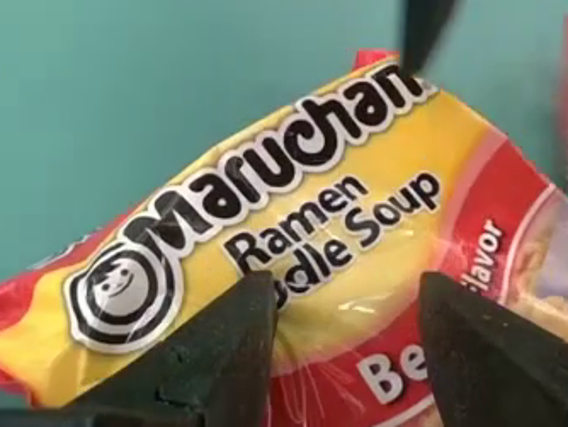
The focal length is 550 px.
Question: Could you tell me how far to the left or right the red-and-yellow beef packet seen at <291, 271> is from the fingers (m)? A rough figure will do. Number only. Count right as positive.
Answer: -0.01

